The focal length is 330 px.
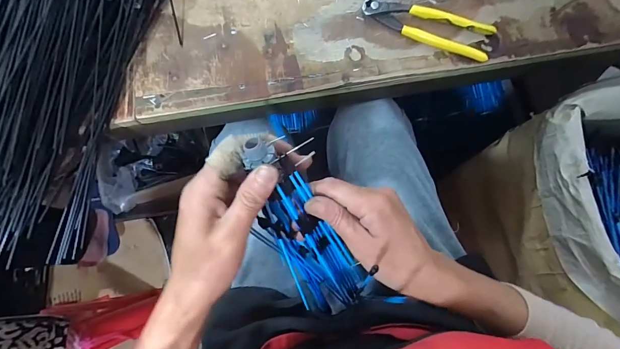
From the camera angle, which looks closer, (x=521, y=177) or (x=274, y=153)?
(x=274, y=153)

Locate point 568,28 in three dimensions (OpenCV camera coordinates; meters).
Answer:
(0.321, -0.181, 0.385)

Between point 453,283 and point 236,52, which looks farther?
point 236,52

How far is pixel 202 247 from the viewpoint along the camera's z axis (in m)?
0.227

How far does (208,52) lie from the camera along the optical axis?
0.416 metres

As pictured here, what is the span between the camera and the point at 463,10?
1.340 feet

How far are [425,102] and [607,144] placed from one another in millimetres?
522

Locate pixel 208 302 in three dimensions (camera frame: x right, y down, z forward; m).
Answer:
(-0.073, 0.091, 0.240)

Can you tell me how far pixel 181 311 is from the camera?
23.7 centimetres

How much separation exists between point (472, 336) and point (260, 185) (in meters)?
0.195

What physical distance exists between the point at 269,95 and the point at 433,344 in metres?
0.304

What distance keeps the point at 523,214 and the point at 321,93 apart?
1.182 ft

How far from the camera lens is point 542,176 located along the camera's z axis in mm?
425

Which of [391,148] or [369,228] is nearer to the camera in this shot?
[369,228]

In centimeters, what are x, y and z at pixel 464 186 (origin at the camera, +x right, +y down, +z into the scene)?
(33.2, 2.5, 68.8)

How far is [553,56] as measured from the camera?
1.271 feet

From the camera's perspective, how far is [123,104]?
40.5 cm

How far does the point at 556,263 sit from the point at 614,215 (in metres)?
0.159

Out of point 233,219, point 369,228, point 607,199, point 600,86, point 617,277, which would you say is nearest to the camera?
point 233,219

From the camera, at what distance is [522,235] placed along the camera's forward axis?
48.7 centimetres

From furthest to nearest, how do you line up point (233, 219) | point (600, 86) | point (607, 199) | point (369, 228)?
point (607, 199), point (600, 86), point (369, 228), point (233, 219)

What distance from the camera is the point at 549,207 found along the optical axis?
16.45 inches

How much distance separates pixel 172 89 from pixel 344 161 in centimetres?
24.2
